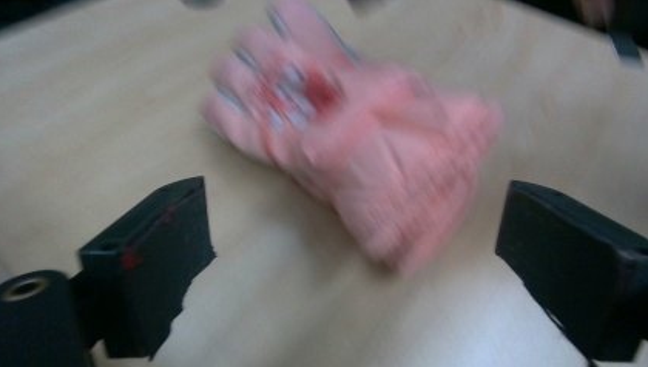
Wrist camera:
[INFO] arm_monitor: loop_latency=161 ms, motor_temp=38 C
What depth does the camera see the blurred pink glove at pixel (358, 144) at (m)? 0.18 m
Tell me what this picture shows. A blurry pink glove with a red and white design lies on a pale wood-look surface, between the two dark jaws of a gripper.
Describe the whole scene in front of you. My two dark gripper jaws are at the left and right, over a light surface with a faint wood grain. Between and beyond them lies a pink fabric glove with a red and white pattern, blurred as if by motion. A few dark, indistinct things show at the top edge.
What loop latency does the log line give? 161 ms
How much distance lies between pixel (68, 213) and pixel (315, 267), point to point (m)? 0.18 m
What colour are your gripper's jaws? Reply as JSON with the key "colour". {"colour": "black"}
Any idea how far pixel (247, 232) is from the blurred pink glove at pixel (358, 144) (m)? 0.10 m
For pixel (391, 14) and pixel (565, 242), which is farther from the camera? Pixel (391, 14)
